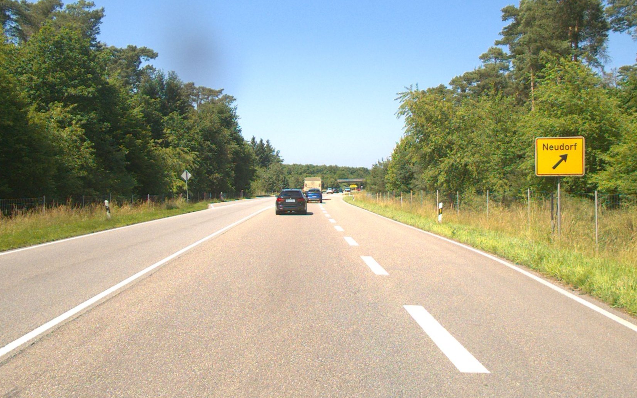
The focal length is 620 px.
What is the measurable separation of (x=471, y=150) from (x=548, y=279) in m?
30.1

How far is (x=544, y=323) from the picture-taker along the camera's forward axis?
23.9 feet

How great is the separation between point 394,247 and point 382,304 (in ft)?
27.3

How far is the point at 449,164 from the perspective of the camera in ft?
133

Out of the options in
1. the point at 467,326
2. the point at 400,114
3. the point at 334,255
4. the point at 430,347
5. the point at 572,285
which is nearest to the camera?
the point at 430,347

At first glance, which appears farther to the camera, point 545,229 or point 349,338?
point 545,229

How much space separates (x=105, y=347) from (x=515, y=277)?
731 centimetres

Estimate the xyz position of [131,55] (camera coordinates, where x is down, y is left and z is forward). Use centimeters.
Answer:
(-1667, 2279, 7505)

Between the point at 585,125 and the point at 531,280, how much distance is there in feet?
106

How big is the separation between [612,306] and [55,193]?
3049cm

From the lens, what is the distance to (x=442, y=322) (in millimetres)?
7170

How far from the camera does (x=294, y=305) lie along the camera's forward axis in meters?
8.09

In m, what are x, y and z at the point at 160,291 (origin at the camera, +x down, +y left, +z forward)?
(1.29, 2.31, 9.11)

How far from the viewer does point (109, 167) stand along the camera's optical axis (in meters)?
49.5

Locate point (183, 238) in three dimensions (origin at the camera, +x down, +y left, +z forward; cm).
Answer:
(112, 401, 1835)

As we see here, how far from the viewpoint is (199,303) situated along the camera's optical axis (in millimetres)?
8288

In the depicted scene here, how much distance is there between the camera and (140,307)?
26.0ft

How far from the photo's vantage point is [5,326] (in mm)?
6759

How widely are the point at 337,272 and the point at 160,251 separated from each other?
17.7ft

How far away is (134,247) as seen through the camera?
15.8m

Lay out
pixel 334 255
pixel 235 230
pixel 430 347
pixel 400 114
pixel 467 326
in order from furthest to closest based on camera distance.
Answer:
1. pixel 400 114
2. pixel 235 230
3. pixel 334 255
4. pixel 467 326
5. pixel 430 347

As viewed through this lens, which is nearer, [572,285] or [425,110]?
[572,285]

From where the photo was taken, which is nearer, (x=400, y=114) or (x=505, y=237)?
(x=505, y=237)
